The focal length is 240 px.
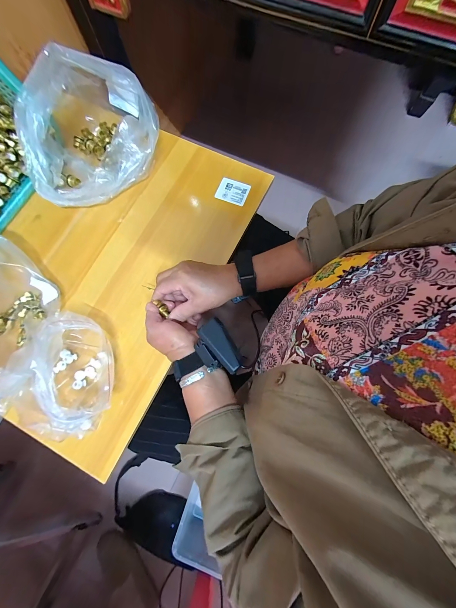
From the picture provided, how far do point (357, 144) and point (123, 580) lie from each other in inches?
70.42

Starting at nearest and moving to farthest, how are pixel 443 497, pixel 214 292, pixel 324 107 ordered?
pixel 443 497, pixel 214 292, pixel 324 107

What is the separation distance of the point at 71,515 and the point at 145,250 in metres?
0.914

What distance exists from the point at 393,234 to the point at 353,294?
56mm

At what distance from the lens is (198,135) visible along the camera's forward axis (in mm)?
1012

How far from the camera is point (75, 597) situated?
711 mm

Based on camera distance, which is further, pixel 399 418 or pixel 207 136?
pixel 207 136

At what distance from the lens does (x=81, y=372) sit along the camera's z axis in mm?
381

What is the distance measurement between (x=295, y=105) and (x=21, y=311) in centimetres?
104.7

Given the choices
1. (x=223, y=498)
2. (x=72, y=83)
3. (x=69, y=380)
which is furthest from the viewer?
(x=72, y=83)

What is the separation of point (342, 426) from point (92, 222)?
520mm

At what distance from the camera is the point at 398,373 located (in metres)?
0.155

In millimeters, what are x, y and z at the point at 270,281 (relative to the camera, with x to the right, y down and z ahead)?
(63, -33, 352)

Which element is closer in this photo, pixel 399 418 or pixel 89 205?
pixel 399 418

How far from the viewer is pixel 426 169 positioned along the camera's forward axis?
3.559 ft

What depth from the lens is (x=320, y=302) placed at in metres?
0.217

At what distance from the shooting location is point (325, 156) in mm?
1109

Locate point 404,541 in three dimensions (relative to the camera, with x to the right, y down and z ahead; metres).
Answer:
(0.085, 0.114, 0.114)

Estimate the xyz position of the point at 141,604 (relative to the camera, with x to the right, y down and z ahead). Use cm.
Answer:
(-22.7, 78.7, 62.1)

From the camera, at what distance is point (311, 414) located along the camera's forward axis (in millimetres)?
175

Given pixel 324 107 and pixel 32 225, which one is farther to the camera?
pixel 324 107

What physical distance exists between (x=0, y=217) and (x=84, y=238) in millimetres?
152

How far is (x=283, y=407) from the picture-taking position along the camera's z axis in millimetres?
196
